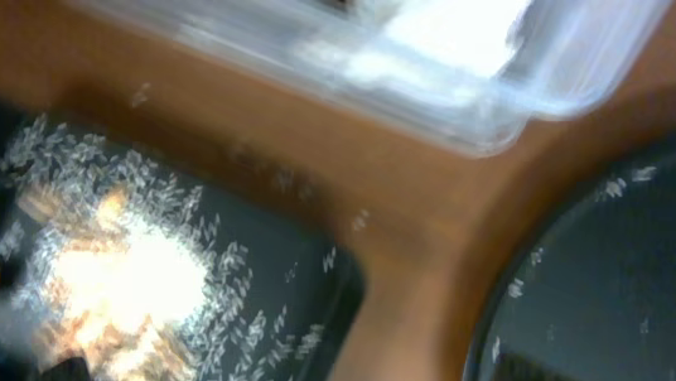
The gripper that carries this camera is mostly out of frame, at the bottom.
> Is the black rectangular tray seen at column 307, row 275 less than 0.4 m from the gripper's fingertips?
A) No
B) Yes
B
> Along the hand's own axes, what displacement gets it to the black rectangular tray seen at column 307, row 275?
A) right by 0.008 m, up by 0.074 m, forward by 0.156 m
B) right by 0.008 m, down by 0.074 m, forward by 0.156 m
B
